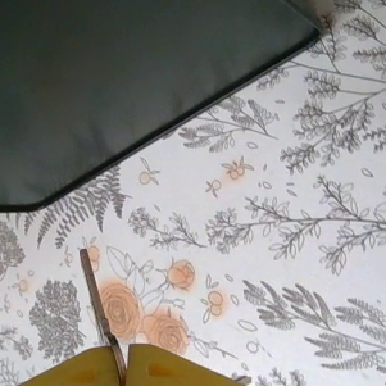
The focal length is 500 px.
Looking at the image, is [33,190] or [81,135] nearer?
[81,135]

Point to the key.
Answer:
[100, 310]

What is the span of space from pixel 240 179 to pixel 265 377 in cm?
10.5

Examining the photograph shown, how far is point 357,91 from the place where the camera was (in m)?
0.26

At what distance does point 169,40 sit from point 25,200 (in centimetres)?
18.6

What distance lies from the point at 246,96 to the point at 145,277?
0.415ft

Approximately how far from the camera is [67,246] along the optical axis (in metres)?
0.36

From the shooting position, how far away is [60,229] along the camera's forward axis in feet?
1.19

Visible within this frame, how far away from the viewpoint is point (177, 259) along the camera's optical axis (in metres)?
0.30

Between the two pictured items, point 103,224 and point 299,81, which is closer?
point 299,81

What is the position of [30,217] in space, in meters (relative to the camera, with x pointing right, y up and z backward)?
(-0.128, -0.019, -0.381)

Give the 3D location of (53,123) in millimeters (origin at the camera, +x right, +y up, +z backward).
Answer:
(-70, 35, -244)

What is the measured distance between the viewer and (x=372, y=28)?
0.828 ft

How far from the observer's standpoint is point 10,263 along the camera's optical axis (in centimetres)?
39.1

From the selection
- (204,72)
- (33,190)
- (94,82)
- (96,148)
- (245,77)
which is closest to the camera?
(94,82)

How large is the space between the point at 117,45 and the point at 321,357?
177 mm

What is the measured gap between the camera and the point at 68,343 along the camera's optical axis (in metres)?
0.35

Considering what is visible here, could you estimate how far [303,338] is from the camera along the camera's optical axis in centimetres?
26.3
